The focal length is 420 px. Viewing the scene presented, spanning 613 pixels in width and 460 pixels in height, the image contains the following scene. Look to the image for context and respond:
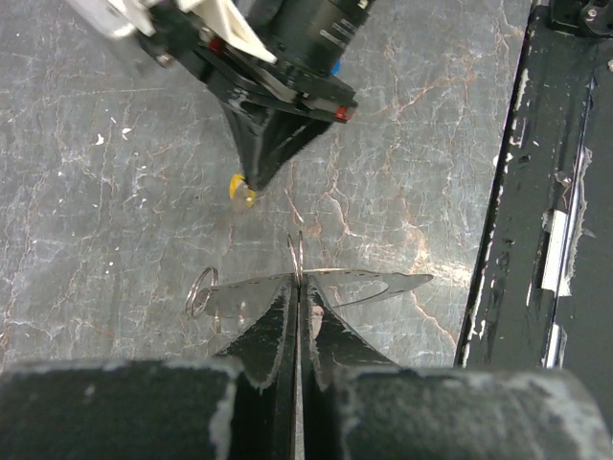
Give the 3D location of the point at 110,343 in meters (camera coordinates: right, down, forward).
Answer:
(-0.156, 0.091, 0.328)

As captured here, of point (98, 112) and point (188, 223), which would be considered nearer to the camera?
point (188, 223)

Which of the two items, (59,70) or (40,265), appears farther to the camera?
(59,70)

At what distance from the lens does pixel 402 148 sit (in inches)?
14.53

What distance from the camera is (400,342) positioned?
32.4 cm

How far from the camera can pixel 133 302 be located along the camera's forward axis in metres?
0.34

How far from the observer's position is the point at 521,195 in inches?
13.96

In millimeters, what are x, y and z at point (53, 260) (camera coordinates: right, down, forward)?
(-215, 26, 347)

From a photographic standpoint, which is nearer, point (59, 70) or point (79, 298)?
point (79, 298)

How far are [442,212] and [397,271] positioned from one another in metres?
0.07

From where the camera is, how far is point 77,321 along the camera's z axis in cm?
33.3

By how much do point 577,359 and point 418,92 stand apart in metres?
0.26

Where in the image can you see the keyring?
(297, 254)

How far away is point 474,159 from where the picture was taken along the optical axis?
0.36 meters

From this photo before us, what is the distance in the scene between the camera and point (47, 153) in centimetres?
37.4

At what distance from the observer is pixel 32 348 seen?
0.33 meters

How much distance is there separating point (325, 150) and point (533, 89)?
0.667ft

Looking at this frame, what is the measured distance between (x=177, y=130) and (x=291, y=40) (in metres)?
0.20

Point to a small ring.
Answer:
[200, 290]
